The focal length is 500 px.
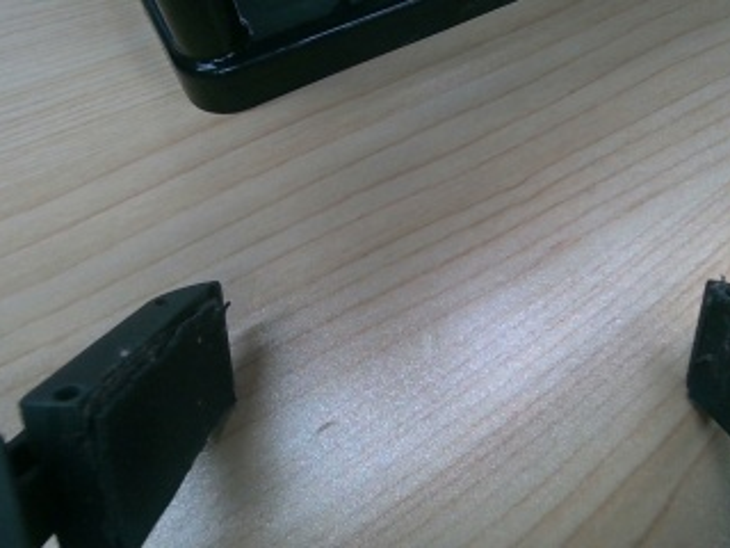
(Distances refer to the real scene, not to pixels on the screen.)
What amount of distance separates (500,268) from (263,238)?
54 millimetres

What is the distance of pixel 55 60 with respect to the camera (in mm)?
149

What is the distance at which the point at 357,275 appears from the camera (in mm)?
110

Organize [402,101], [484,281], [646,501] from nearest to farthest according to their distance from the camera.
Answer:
[646,501] → [484,281] → [402,101]

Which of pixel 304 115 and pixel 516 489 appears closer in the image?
pixel 516 489

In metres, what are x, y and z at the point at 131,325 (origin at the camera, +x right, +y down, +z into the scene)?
(-0.032, 0.007, 0.072)

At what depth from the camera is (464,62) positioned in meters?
0.136

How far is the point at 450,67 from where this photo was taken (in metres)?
0.136

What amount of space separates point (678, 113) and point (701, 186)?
2.4cm

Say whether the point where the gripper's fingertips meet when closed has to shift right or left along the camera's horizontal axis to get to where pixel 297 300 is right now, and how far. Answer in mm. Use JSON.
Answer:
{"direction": "left", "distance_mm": 33}

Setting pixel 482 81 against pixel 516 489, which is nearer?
pixel 516 489

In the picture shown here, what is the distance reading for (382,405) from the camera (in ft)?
0.317

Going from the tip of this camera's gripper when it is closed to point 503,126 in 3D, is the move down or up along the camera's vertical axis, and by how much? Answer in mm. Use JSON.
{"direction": "up", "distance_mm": 46}

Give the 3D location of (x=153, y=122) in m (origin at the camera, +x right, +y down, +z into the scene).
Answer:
(-0.055, -0.040, 0.135)

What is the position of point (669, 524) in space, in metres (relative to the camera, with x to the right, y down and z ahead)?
(0.054, 0.044, 0.082)

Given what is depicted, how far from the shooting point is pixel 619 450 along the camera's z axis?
0.290ft

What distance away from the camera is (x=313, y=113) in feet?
0.434

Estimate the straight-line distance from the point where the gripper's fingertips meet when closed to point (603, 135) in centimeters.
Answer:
6.0

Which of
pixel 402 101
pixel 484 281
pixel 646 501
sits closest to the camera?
pixel 646 501

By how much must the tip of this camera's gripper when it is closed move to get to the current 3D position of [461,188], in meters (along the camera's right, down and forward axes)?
(0.004, -0.028, 0.005)

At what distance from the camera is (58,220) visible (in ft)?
0.404

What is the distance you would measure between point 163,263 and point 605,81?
0.122 meters

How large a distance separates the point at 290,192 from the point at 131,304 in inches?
1.69

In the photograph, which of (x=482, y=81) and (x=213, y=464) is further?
(x=482, y=81)

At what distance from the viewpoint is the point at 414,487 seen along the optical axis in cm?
8.9

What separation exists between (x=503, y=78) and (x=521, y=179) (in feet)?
0.111

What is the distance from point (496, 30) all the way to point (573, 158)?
5.0 cm
